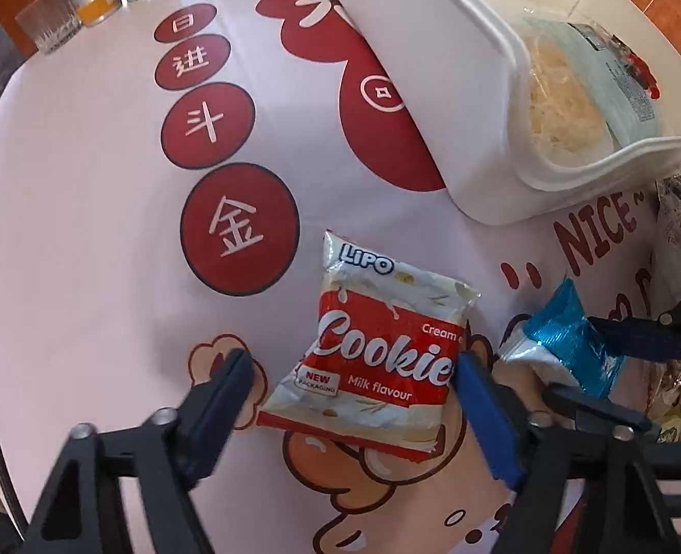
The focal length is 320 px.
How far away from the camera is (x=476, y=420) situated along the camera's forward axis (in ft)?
0.300

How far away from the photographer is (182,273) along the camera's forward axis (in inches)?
4.98

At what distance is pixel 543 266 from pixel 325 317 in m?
0.111

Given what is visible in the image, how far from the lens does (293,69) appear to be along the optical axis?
0.500 feet

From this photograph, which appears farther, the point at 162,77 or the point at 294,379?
the point at 162,77

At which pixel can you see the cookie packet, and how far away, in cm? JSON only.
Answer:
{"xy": [382, 350], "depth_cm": 10.6}

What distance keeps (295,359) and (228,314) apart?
0.033m

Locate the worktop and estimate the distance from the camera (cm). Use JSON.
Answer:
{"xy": [85, 191], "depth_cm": 13.4}

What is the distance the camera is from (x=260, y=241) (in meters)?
0.131

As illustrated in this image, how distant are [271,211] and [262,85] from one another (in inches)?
3.18

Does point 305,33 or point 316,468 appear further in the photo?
point 305,33

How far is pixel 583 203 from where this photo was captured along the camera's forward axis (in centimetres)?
14.3

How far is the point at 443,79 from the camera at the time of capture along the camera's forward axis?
0.095m

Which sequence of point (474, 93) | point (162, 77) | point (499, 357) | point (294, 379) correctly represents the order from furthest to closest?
point (162, 77) > point (499, 357) > point (294, 379) > point (474, 93)

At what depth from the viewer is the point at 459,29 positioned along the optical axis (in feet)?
0.230

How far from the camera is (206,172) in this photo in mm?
137

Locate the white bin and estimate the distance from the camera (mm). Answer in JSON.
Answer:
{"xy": [428, 68], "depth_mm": 102}

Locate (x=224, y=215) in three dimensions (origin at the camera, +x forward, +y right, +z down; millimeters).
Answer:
(132, -52, -27)

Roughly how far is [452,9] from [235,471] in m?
0.188

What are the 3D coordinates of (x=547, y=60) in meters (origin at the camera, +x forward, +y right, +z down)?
(0.129, 0.128, -0.134)
